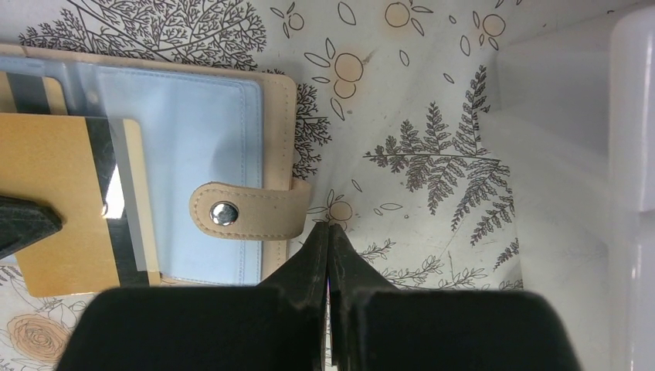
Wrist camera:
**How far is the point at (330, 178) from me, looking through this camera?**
5.6in

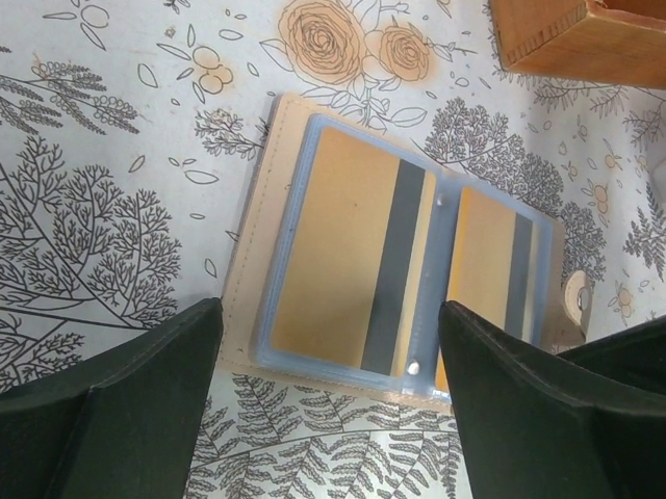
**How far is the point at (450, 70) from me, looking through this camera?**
8.5in

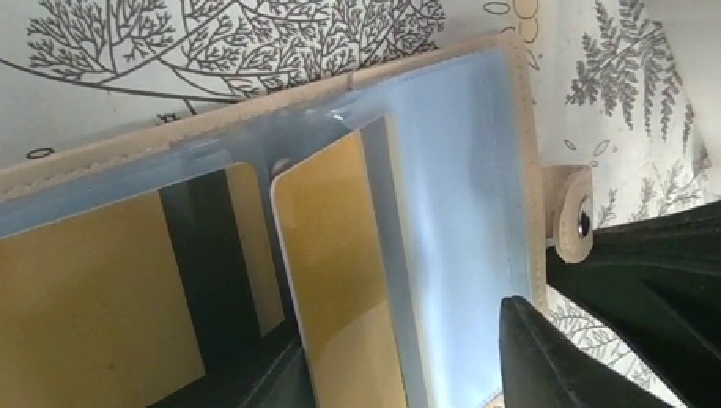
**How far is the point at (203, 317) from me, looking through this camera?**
5.3in

